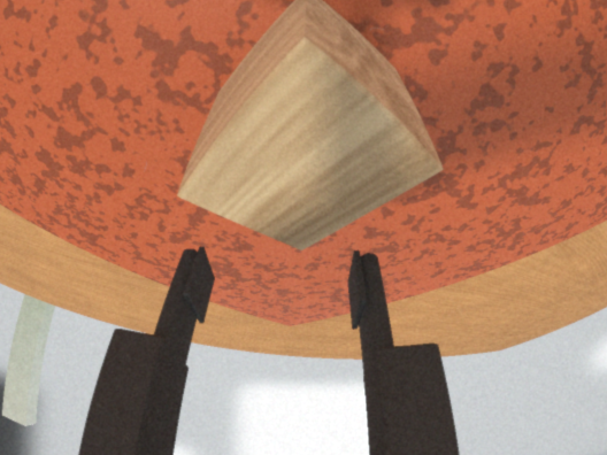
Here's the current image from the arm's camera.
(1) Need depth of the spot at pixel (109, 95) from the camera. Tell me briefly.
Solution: About 85mm.
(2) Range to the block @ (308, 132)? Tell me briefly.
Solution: Maybe 47mm.
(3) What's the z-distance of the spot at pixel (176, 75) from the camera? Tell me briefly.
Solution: Estimated at 82mm.
